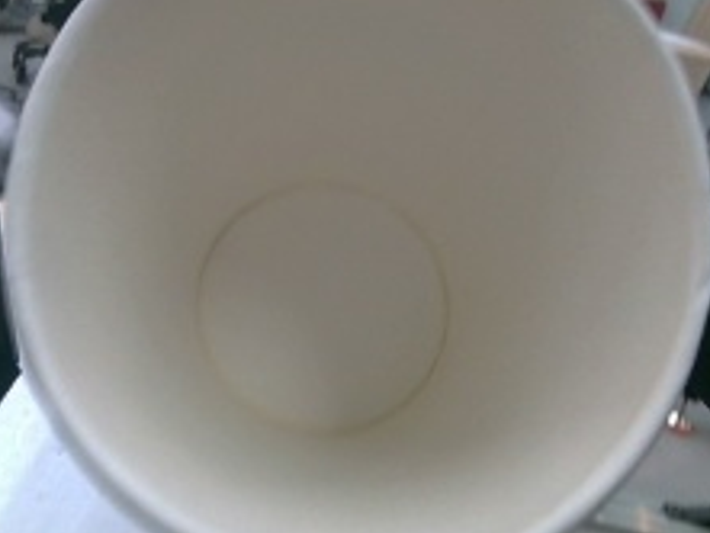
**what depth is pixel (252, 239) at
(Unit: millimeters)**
Roughly 107 mm from the viewpoint.

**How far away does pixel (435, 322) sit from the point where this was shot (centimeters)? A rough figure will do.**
11 cm.

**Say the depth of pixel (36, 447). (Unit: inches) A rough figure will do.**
Roughly 12 in from the viewpoint.

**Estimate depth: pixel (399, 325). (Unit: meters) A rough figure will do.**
Roughly 0.11 m from the viewpoint.

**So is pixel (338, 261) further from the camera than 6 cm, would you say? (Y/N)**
Y

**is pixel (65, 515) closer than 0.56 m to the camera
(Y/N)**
Y

